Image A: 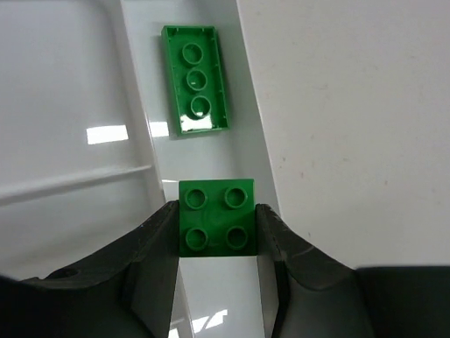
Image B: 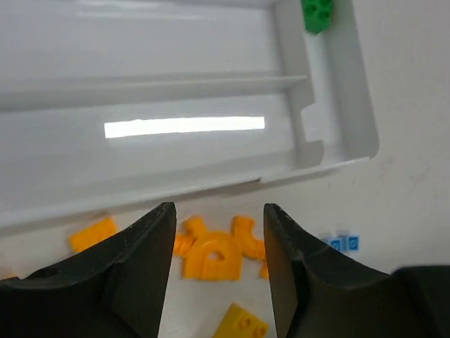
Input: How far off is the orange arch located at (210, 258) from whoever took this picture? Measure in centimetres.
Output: roughly 28.0 centimetres
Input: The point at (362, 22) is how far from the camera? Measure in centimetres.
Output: roughly 38.1 centimetres
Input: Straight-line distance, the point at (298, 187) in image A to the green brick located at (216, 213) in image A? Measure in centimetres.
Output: roughly 11.4 centimetres
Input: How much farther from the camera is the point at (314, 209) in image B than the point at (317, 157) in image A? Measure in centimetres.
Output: 7.8 centimetres
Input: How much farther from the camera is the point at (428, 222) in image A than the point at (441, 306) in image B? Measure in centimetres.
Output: 26.9 centimetres
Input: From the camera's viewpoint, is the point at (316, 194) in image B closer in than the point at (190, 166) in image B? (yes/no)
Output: no
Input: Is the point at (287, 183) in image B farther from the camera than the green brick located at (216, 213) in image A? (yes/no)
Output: yes
